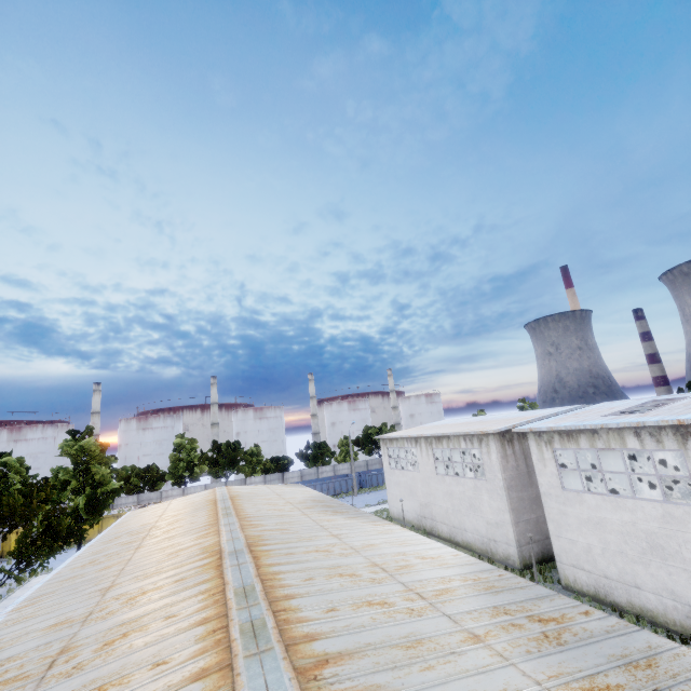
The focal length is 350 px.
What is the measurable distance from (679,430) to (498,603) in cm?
1145

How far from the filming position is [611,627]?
6309 millimetres

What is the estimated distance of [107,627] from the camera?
7656 mm

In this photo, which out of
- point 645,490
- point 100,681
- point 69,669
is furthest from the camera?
point 645,490

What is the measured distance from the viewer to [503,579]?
862 cm

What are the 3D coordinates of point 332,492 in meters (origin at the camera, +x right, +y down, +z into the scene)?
(-1.98, 21.65, 50.75)

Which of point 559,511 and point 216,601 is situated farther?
point 559,511

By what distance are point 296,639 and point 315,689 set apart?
1335 mm

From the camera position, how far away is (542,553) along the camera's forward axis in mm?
20953

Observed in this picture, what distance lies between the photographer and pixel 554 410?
81.0 ft

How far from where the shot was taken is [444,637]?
5.98 metres

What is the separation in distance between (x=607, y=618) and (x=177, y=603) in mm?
9135

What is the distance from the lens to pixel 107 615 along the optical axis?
8281mm

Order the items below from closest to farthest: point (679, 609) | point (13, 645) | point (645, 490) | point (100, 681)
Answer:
point (100, 681)
point (13, 645)
point (679, 609)
point (645, 490)

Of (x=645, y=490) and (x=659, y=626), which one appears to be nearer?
(x=659, y=626)

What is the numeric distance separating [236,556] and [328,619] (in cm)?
501

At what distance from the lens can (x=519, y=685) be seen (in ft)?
15.7

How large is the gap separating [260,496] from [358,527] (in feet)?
36.6

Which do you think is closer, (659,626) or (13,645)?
(13,645)

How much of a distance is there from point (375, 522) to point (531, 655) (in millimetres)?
10218

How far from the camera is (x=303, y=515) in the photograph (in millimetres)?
16547

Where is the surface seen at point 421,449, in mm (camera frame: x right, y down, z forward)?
(6489, 8882, 29453)

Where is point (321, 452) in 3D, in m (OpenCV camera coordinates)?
(-4.41, 19.48, 62.66)
